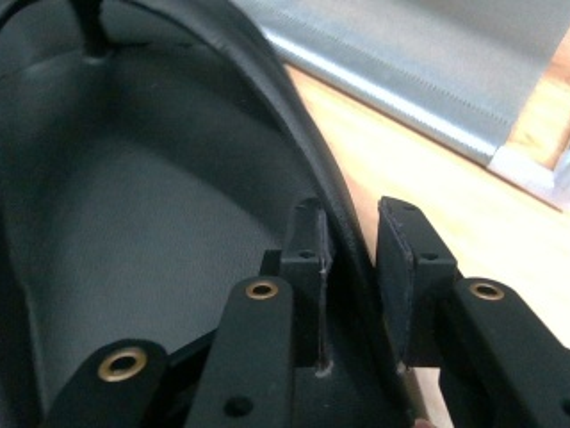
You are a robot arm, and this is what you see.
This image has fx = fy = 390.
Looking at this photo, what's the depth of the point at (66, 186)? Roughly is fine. Close to 14 centimeters.
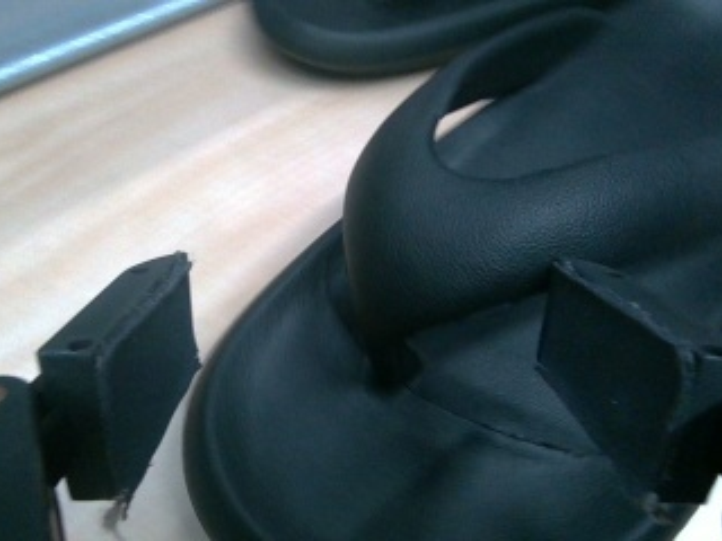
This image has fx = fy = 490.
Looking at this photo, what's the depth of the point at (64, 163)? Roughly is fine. Close to 18 centimeters.
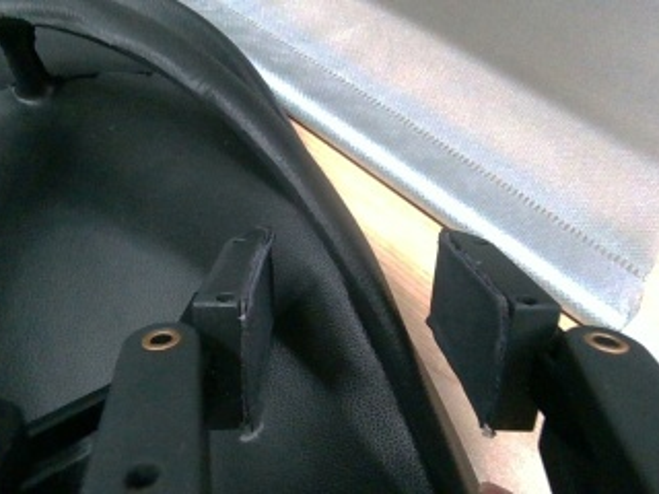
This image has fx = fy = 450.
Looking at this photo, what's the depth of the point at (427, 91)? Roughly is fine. Close to 18 centimeters.
